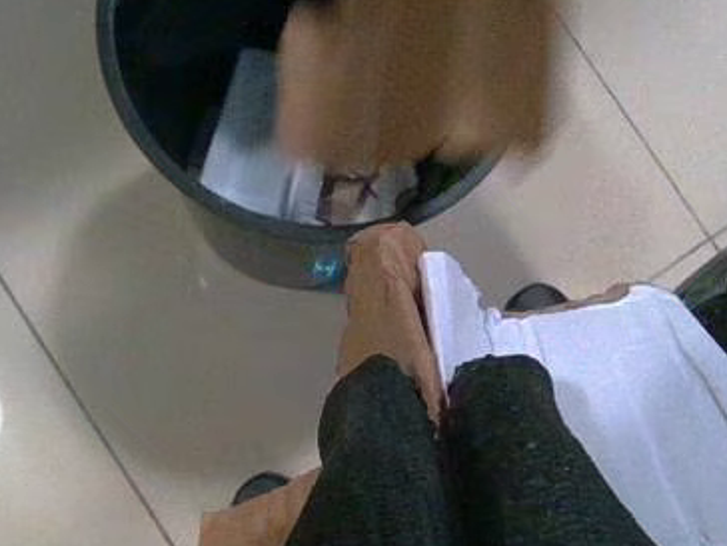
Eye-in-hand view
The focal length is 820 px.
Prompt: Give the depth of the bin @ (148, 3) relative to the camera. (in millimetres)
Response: About 528 millimetres.

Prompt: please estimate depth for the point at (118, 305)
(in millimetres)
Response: About 690 millimetres.

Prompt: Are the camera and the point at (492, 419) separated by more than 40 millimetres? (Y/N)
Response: Y.

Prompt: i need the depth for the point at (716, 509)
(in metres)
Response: About 0.101 metres.

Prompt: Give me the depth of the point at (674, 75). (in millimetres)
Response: About 811 millimetres.

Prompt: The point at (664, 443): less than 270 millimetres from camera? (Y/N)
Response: Y.

